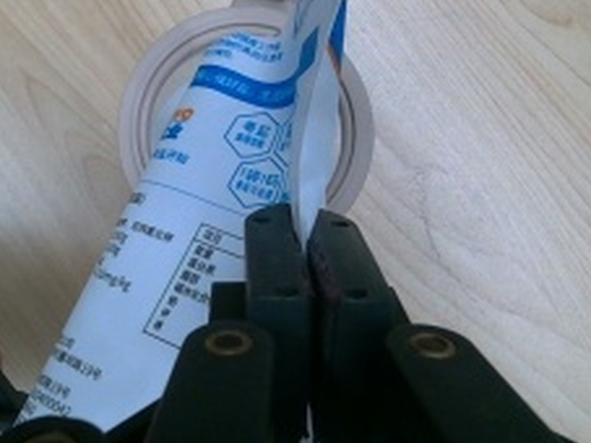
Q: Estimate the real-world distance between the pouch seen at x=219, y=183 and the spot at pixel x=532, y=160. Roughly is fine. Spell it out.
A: eight inches
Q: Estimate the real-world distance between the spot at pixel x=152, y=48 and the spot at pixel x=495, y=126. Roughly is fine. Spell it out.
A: seven inches
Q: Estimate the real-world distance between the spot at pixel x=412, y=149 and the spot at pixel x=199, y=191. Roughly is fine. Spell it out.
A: seven inches
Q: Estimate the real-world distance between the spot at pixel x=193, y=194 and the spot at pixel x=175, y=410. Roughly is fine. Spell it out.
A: three inches
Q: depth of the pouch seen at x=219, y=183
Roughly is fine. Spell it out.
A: five inches
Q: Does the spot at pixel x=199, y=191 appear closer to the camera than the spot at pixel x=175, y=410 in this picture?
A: no
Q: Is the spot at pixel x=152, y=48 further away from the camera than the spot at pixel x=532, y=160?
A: no
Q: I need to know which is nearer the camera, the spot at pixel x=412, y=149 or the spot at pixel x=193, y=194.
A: the spot at pixel x=193, y=194
